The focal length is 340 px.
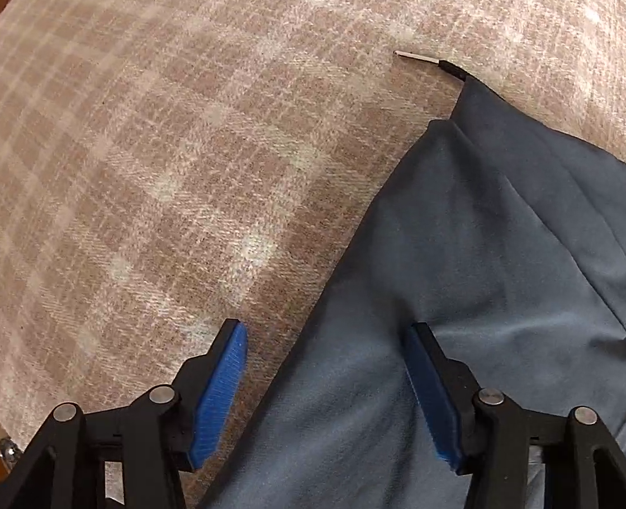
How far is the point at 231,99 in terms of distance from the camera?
15.5cm

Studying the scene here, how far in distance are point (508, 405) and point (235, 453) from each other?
0.11 metres

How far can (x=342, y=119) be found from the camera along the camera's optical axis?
151 mm

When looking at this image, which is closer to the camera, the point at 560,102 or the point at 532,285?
the point at 532,285

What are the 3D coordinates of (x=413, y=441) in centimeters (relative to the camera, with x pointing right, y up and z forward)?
(4.1, -7.8, 12.3)

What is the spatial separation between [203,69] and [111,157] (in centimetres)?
6.8

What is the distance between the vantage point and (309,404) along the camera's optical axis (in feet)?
0.39

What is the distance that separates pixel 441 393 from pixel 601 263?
4.35 inches

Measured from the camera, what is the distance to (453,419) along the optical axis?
73 millimetres

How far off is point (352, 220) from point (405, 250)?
0.03 m

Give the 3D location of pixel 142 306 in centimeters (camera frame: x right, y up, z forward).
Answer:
(-8.1, -2.5, 14.7)

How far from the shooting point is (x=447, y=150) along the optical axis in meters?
0.13

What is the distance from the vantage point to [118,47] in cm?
16.5

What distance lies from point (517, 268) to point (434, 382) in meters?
0.06

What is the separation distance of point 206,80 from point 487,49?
0.515ft

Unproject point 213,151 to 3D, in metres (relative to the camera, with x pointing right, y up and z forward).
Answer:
(-0.047, 0.048, 0.152)

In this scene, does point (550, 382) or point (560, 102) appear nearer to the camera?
point (550, 382)

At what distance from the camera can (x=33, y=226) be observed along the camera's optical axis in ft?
0.52

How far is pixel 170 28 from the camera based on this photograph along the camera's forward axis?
164 millimetres

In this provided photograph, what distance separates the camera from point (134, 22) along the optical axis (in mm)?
167
